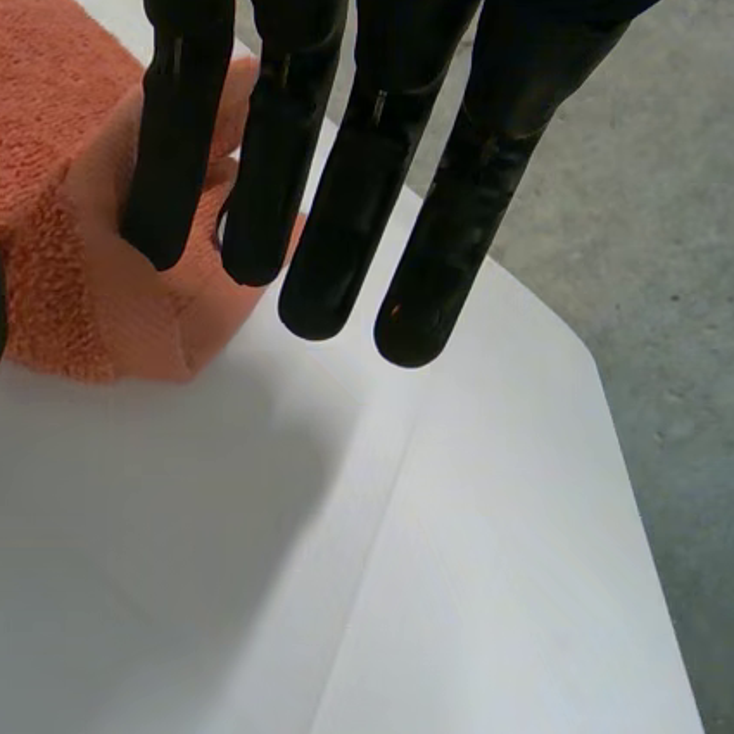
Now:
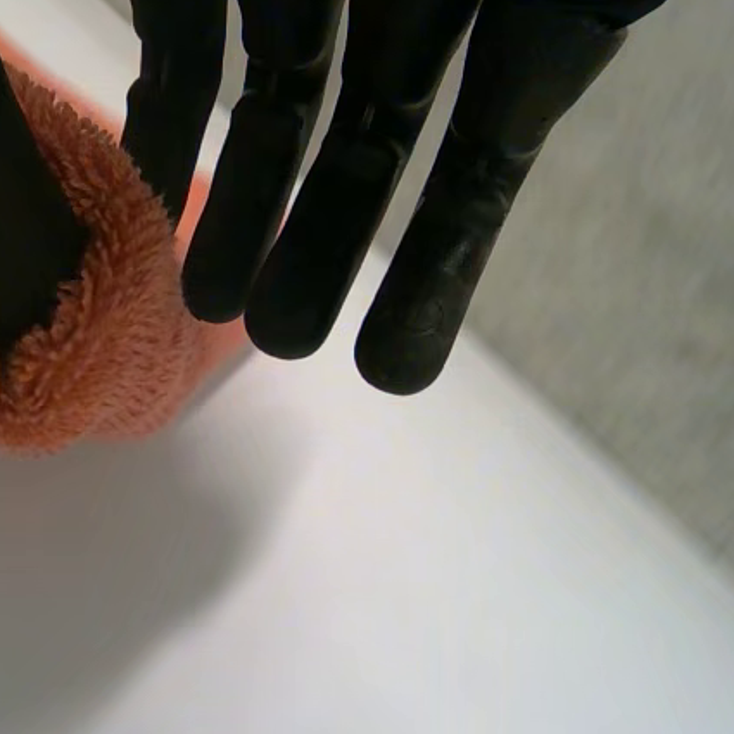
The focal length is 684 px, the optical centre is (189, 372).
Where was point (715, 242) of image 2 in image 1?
out of view
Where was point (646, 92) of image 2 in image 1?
out of view
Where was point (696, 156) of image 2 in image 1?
out of view
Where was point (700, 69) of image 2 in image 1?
out of view
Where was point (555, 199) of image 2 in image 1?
out of view
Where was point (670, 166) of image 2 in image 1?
out of view
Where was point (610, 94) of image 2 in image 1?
out of view
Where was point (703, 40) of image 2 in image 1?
out of view
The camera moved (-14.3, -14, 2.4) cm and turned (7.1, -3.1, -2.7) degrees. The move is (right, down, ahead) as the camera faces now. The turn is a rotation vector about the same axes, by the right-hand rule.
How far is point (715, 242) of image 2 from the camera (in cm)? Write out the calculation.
In image 1: out of view, so can't triangulate
Depth by eye ≈ 50.7 cm
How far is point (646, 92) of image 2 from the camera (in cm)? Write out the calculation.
In image 1: out of view, so can't triangulate
Depth by eye ≈ 50.7 cm
